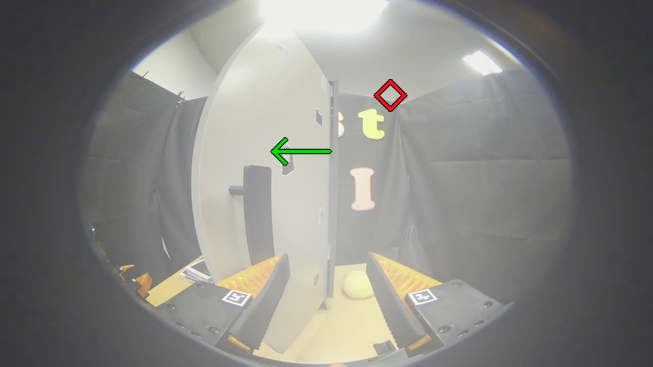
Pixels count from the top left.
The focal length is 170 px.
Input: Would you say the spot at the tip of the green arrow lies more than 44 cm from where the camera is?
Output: No.
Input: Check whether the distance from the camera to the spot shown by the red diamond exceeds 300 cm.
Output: No.
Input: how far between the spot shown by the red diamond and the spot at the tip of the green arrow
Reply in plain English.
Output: Looks like 144.3 cm.
